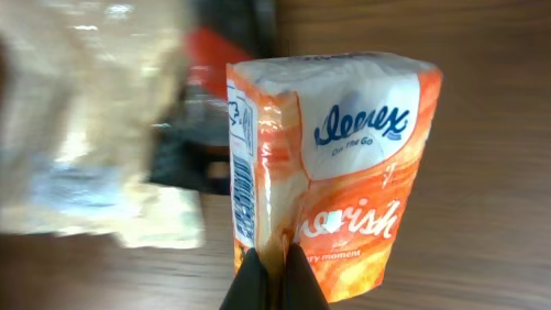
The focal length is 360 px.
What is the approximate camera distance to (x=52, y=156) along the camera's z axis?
0.205m

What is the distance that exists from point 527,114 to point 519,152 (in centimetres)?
1.8

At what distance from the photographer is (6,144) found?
9.06 inches

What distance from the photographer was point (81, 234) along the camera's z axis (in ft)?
0.891

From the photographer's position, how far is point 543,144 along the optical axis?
0.527ft

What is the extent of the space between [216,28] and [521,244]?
0.182 m

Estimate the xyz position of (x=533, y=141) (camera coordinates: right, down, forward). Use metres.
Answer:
(0.119, -0.006, 0.162)

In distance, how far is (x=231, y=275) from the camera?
237mm

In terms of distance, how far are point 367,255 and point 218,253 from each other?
15.0 cm

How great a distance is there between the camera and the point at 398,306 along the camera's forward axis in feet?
0.674

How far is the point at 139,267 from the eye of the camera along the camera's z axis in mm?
261

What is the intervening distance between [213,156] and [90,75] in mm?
83

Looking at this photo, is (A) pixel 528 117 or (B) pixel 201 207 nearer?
(A) pixel 528 117

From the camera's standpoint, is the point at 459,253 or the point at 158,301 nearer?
the point at 459,253

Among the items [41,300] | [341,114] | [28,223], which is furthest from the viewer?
[41,300]

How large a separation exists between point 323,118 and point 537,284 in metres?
0.174

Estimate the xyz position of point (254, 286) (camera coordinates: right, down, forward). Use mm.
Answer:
(-4, 26, 72)

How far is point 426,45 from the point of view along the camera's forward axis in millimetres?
165

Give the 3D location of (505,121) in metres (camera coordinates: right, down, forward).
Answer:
(0.107, -0.016, 0.163)

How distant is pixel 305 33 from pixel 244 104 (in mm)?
115

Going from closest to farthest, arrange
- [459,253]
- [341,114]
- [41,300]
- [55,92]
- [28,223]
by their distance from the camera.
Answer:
[341,114] < [459,253] < [55,92] < [28,223] < [41,300]

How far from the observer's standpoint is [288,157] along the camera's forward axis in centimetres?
7.7

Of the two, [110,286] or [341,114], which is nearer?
[341,114]
